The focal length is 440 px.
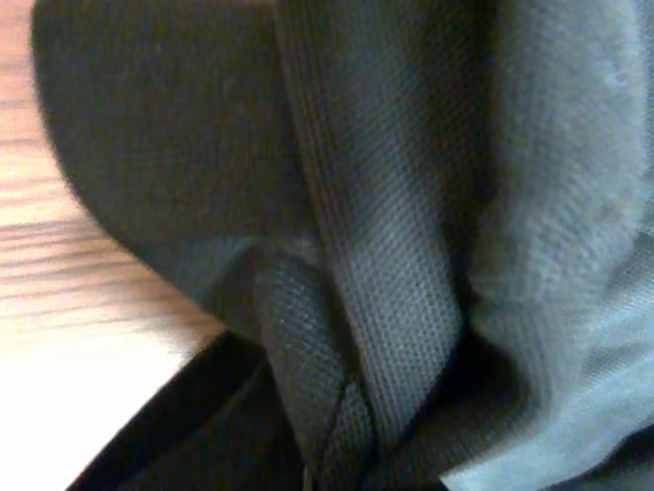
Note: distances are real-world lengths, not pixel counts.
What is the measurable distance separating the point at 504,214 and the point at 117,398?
129mm

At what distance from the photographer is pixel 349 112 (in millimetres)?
78

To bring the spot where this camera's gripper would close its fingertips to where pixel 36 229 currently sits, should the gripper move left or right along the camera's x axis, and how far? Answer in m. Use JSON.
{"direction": "left", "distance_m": 0.077}

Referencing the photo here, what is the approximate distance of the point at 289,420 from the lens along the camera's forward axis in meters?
0.07

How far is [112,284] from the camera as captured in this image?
12.4cm

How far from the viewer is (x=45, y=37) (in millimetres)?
97

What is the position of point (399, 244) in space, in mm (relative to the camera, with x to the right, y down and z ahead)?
(13, 0, 77)

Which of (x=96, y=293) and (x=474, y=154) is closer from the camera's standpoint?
(x=474, y=154)

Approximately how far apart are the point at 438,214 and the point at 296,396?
40 mm

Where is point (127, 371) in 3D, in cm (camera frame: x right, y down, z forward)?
(-6.1, 3.9, 13.7)

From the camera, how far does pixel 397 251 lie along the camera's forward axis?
77 mm

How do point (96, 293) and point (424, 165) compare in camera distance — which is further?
point (96, 293)

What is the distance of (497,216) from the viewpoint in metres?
0.07

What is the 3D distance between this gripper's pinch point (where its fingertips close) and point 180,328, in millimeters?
61

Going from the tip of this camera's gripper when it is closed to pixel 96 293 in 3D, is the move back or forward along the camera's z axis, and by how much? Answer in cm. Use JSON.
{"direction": "forward", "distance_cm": 3.0}

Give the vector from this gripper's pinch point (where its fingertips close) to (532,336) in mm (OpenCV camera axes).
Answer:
(33, -18, -20)

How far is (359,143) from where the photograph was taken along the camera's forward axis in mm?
78

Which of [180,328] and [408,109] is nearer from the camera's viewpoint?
[408,109]

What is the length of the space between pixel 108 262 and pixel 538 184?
10.7cm

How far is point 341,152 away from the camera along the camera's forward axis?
0.257 ft

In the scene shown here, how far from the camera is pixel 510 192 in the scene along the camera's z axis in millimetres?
74

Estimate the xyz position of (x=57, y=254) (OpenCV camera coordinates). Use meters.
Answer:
(-0.071, 0.002, 0.118)

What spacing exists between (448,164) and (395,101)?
0.01 m

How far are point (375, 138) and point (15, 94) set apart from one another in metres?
0.08
